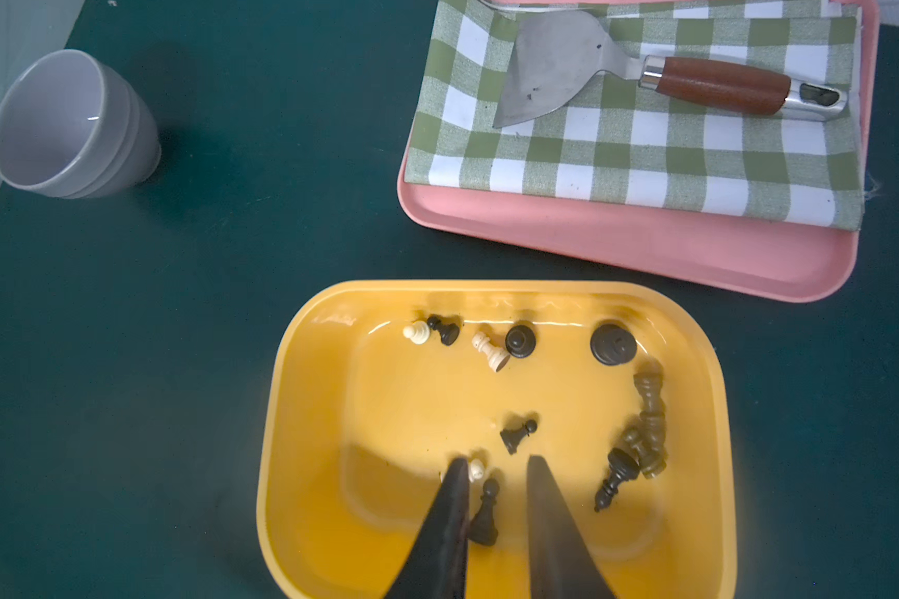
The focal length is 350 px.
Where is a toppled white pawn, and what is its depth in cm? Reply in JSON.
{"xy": [498, 355], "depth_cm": 23.5}
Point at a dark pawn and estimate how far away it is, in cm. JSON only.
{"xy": [481, 526], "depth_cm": 21.9}
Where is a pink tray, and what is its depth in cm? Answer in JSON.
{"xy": [789, 262], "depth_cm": 22.2}
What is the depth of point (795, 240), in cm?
22.3
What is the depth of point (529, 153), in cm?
25.8
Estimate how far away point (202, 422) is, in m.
0.291
